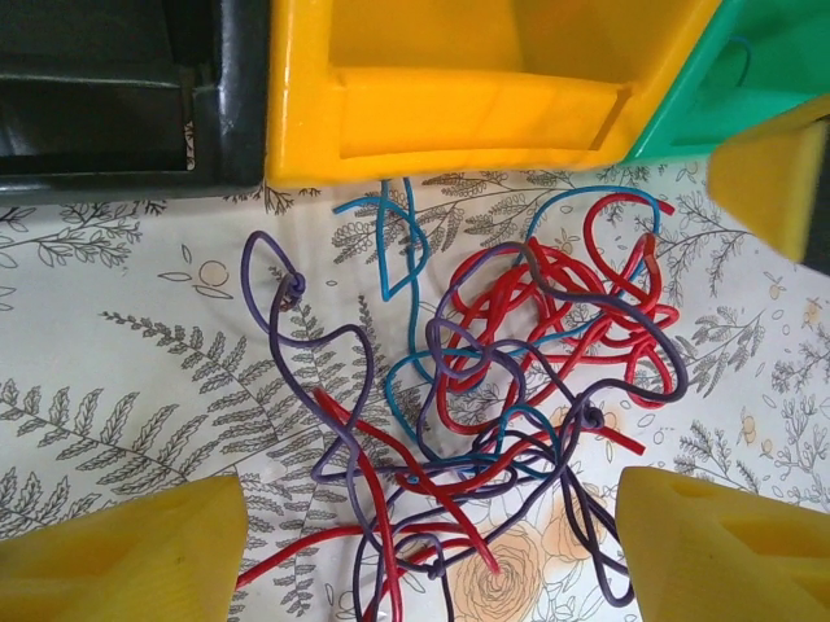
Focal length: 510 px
In image coordinates, is the yellow bin at (467, 91) located right or left of the black bin at (117, 91)? Answer: right
relative to the black bin at (117, 91), is the green bin at (687, 91) left or right in the picture? Answer: right
Judging by depth from the camera, is the green bin at (687, 91) closer or farther than the black bin at (117, 91)? Answer: farther
